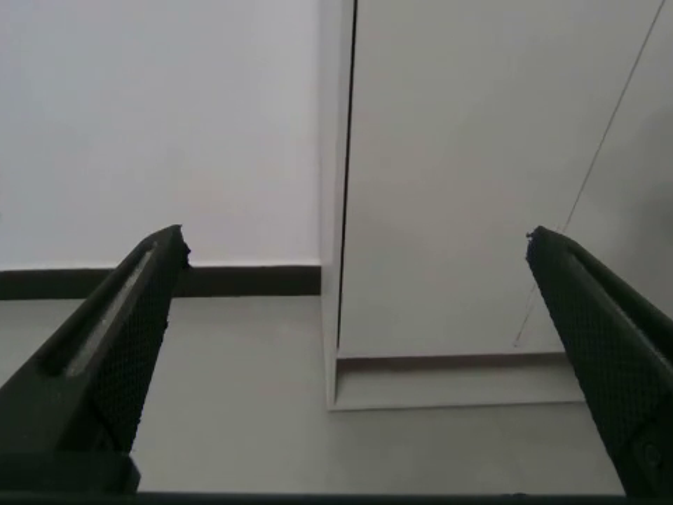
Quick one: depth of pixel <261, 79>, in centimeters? 55.9 centimetres
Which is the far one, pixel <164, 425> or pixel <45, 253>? pixel <45, 253>
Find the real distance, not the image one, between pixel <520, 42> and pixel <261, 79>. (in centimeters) 32.4 centimetres
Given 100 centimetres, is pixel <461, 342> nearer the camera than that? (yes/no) yes
